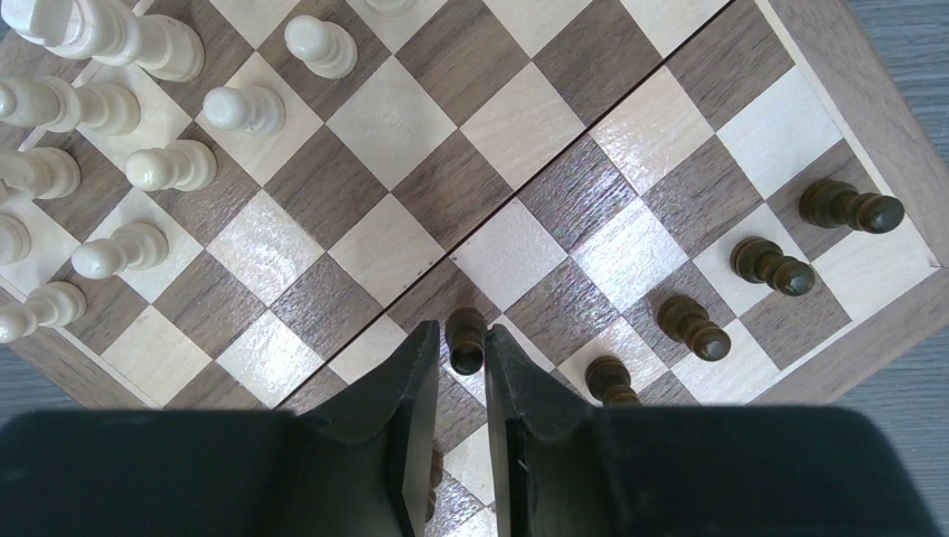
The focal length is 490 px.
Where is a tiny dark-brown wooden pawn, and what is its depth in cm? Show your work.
Location: (762, 265)
Edge pixels: (733, 251), (813, 281)
Size in the image = sqrt((813 - 733)^2 + (281 - 251)^2) = 85 px
Real size: about 2.6 cm
Depth = focal length * real size / size in the image = 490 * 2.6 / 85 = 15.0 cm
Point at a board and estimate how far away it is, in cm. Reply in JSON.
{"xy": [532, 173], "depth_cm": 15.9}
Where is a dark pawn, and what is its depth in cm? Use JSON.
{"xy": [835, 206], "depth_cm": 15.0}
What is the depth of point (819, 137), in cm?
15.6
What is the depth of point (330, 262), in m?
0.17
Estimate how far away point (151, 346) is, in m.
0.18
